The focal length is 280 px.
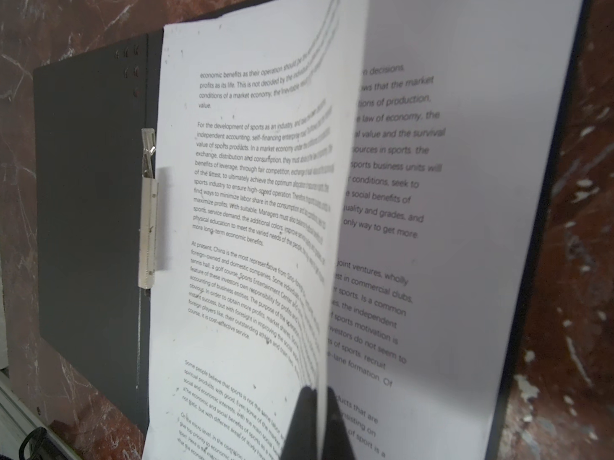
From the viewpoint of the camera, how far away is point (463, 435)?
11.2 cm

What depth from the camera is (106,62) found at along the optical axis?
10.01 inches

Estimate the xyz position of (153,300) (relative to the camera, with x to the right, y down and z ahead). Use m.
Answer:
(-0.116, 0.051, 0.218)

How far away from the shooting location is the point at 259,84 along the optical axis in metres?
0.162

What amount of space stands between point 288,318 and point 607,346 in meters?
0.130

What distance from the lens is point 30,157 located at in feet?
1.205

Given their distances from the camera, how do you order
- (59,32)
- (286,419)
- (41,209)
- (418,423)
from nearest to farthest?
(418,423) → (286,419) → (59,32) → (41,209)

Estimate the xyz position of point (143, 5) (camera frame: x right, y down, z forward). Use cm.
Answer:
(-12.4, -16.0, 22.3)

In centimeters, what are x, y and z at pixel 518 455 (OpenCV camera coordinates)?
(8.2, 8.2, 10.5)

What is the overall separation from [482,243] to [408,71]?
0.073 metres

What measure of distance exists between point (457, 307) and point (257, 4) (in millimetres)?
180

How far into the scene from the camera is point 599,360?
0.093m

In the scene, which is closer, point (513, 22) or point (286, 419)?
point (513, 22)

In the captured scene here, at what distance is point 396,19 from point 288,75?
0.186 ft

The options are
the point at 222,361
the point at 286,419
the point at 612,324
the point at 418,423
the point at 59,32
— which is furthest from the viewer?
the point at 59,32

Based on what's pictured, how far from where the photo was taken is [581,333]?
0.095 m

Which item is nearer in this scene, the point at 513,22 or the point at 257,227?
the point at 513,22

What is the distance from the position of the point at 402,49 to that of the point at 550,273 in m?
0.100

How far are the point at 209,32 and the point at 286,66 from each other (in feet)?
0.220

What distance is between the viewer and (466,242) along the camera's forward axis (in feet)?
0.359

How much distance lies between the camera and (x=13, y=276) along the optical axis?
42.9 centimetres

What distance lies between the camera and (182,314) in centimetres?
20.3

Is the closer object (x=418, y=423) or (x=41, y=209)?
(x=418, y=423)
